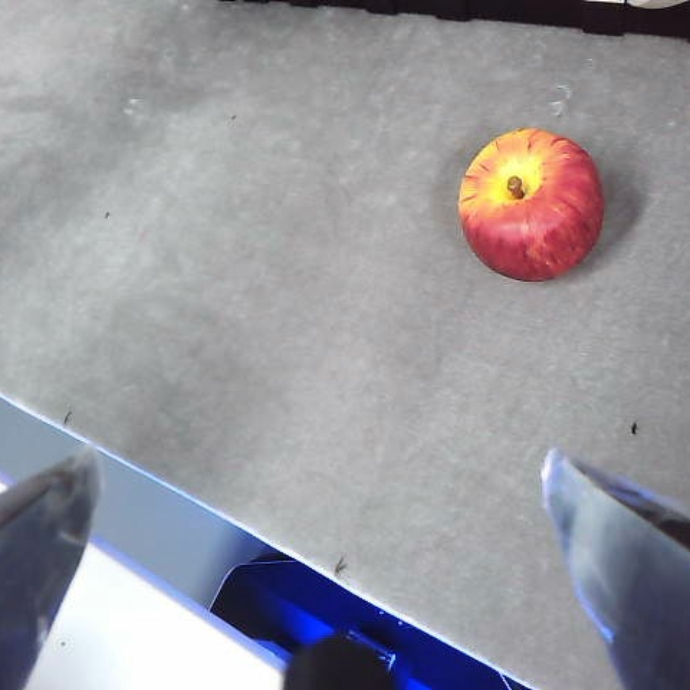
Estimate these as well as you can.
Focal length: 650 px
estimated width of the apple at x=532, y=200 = 6.7 cm
